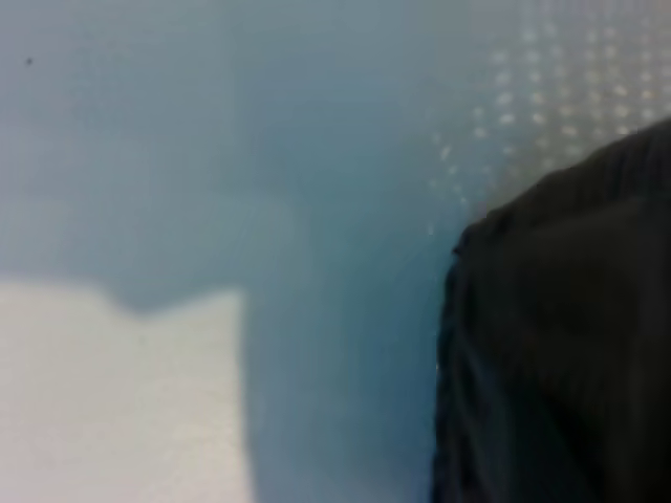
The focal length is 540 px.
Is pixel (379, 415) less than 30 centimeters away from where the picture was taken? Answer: yep
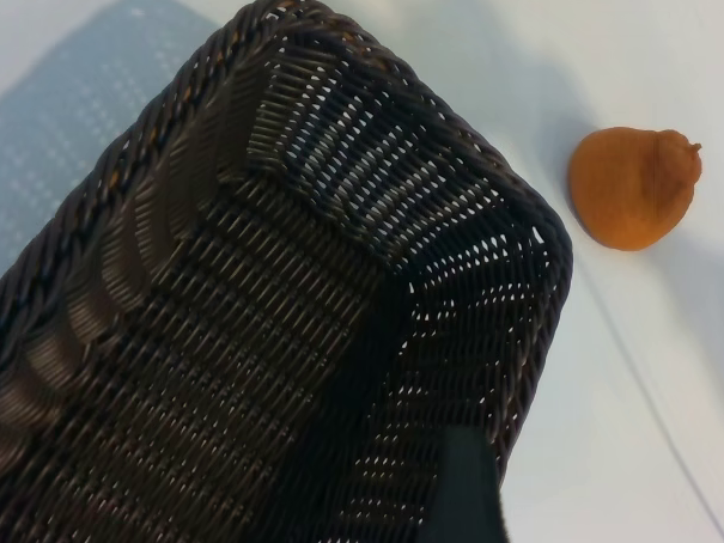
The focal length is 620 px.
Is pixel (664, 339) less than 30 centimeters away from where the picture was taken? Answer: nope
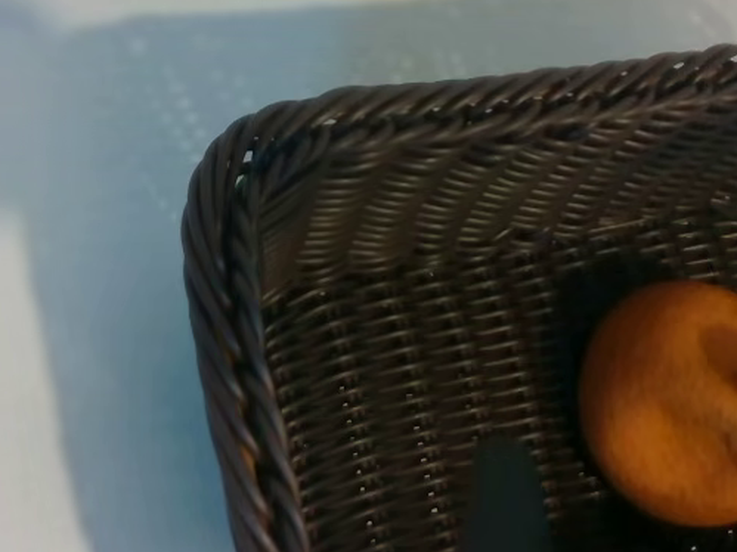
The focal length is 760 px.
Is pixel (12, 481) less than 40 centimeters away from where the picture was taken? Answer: yep
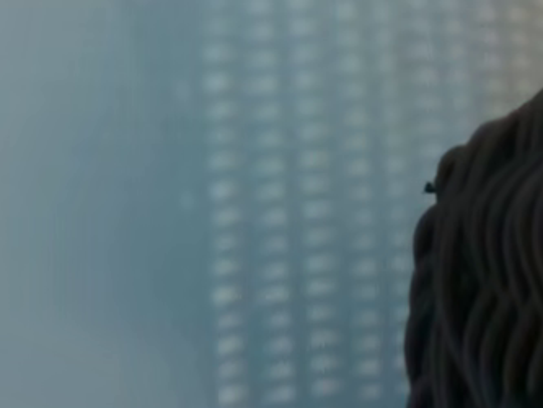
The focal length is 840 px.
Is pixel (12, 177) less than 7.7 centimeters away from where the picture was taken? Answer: nope
